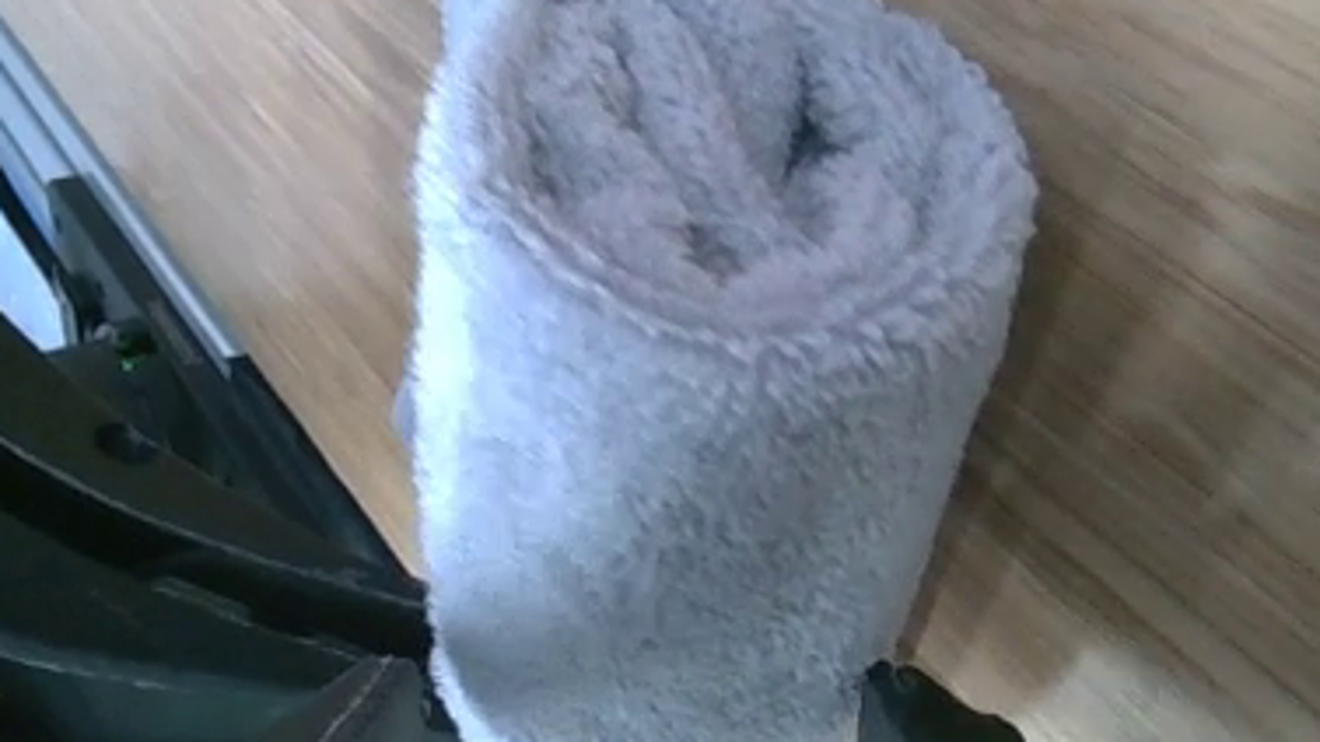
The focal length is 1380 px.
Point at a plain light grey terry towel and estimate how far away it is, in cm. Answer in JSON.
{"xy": [719, 194], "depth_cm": 13.1}
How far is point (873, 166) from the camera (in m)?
0.13
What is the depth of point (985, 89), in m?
0.13
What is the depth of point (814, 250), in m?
0.13
